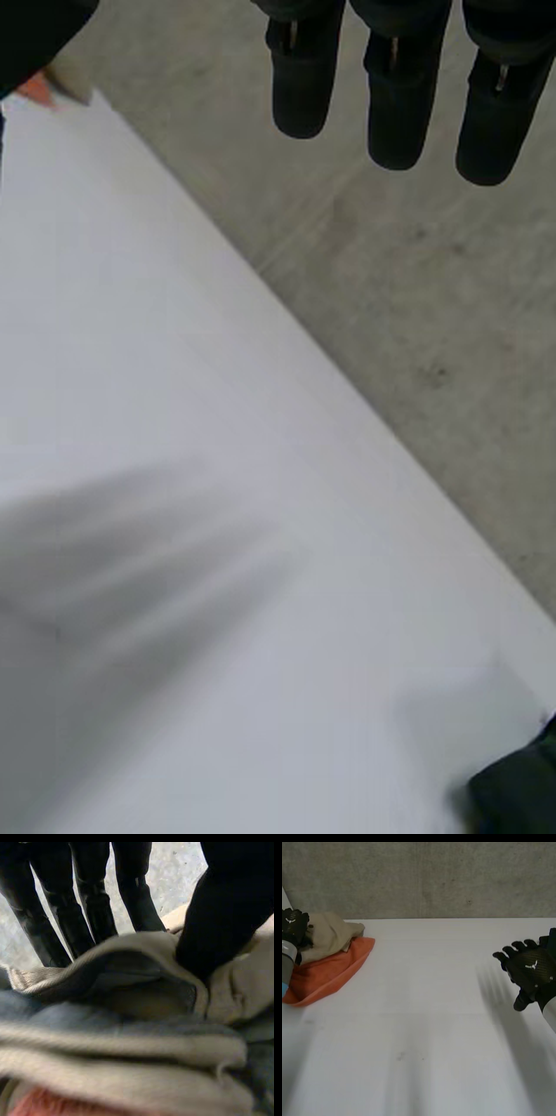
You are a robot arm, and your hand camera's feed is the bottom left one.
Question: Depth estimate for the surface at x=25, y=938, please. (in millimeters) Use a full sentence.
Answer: The depth at the surface at x=25, y=938 is 434mm.

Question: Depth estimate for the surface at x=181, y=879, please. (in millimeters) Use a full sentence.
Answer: The depth at the surface at x=181, y=879 is 449mm.

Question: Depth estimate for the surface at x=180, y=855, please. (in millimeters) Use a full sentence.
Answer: The depth at the surface at x=180, y=855 is 444mm.

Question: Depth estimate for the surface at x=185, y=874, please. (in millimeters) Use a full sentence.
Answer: The depth at the surface at x=185, y=874 is 449mm.

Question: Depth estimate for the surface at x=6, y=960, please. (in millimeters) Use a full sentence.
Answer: The depth at the surface at x=6, y=960 is 434mm.

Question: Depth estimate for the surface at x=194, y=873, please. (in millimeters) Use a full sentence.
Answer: The depth at the surface at x=194, y=873 is 451mm.

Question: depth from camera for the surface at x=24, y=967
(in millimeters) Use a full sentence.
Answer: From the lens, the surface at x=24, y=967 is about 439mm away.

